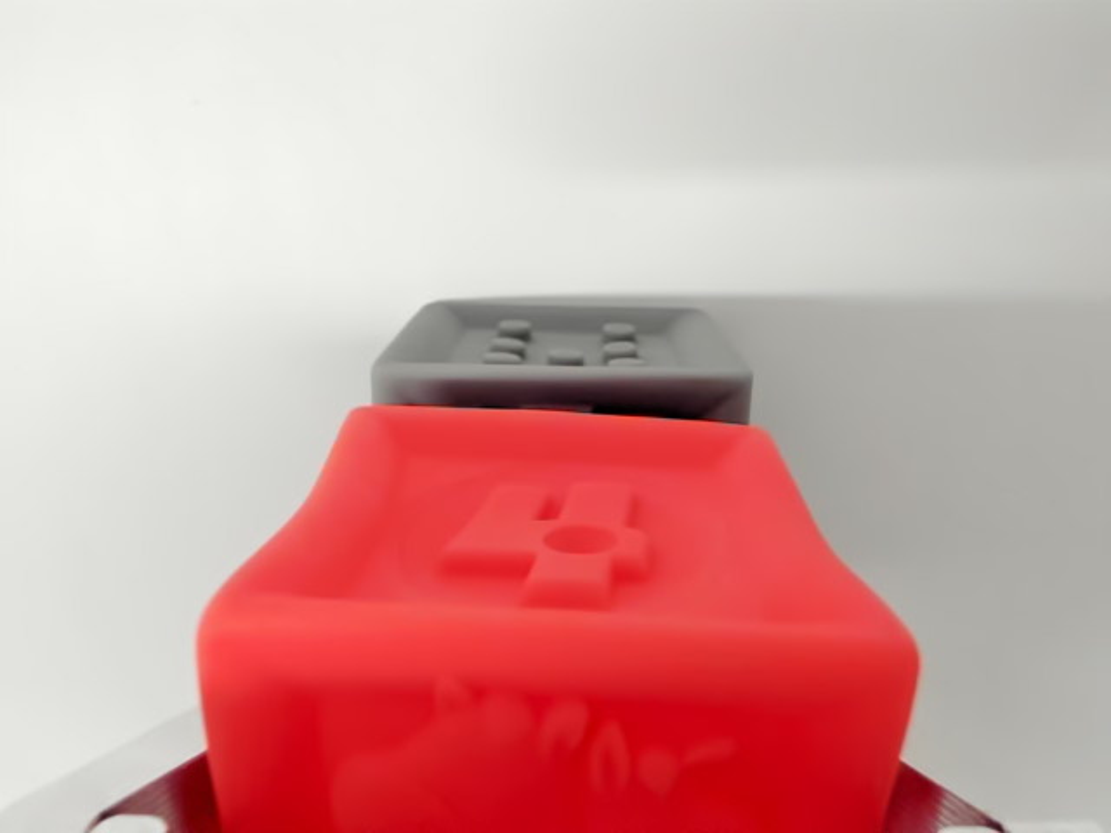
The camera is 17 cm above the table.
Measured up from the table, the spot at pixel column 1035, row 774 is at 0 cm.
